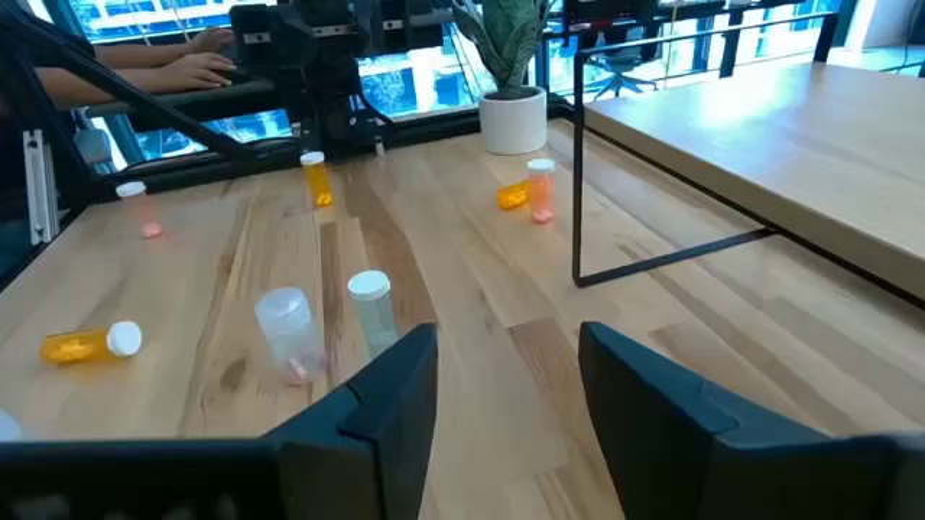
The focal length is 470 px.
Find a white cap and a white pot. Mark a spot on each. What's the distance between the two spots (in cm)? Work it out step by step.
White cap: pixel (367, 286), depth ≈ 31.3 cm
White pot: pixel (512, 117), depth ≈ 63.9 cm
Difference across the image ≈ 24.6 cm
Depth difference = 63.9 − 31.3 = 32.6 cm
Distance = √(difference across the image² + depth difference²) = √(24.6² + 32.6²) = 40.8 cm
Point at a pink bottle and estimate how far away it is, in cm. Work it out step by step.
Pixel: (541, 166)
Opposite edges: (541, 159), (541, 223)
Size in the image = 223 − 159 = 64 px
Real size ≈ 6.6 cm
Distance from the camera = focal length × real size / size in the image = 470 × 6.6 / 64 = 48.5 cm
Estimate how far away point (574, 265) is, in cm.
38.0
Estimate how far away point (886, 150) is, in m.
0.208
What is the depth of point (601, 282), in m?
0.391
